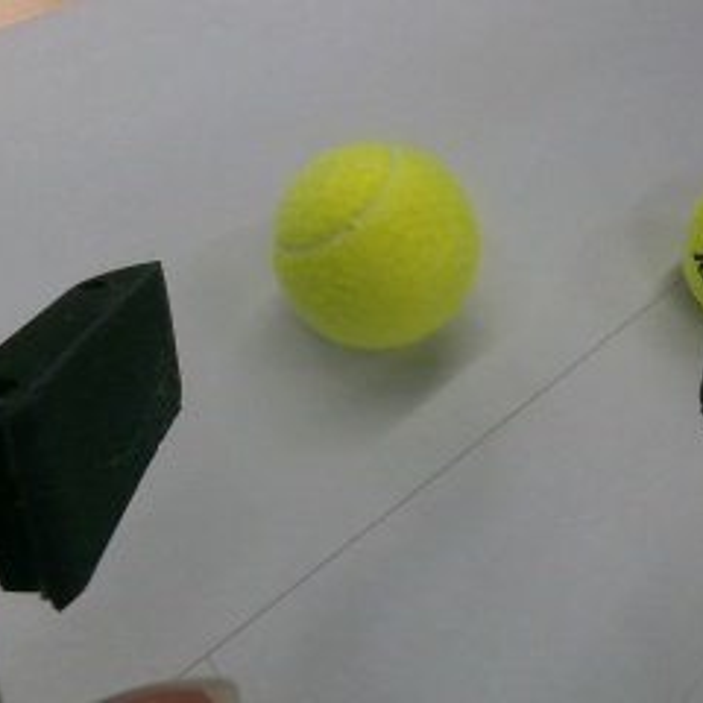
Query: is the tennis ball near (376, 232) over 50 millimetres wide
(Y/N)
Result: Y
